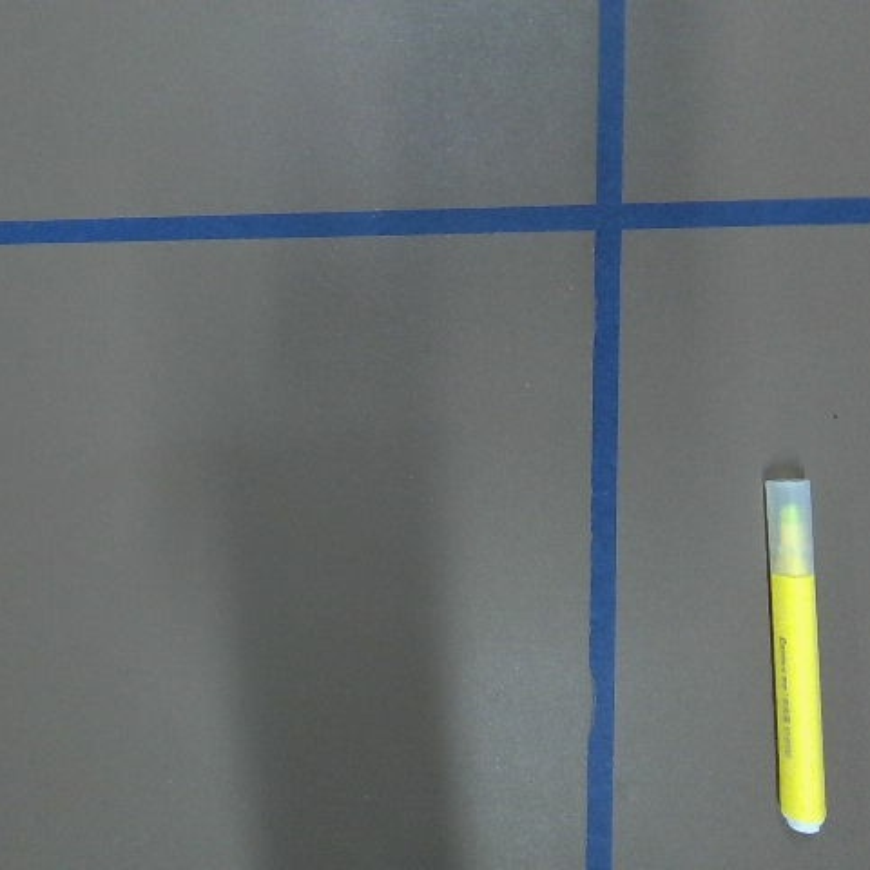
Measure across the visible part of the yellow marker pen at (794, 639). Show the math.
Real span ~ 13.6 cm
Opposite edges: (786, 482), (804, 833)
Apparent span = sqrt((804 - 786)**2 + (833 - 482)**2) = 351 px
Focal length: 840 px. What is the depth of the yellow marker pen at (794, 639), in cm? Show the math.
Depth = focal length * real span / apparent span = 840 * 13.6 / 351 = 32.5 cm
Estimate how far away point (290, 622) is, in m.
0.356
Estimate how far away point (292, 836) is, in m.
0.359
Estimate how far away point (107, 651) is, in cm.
36.7
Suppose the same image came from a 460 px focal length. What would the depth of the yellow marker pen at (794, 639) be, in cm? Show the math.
Depth = focal length * real span / apparent span = 460 * 13.6 / 351 = 17.8 cm
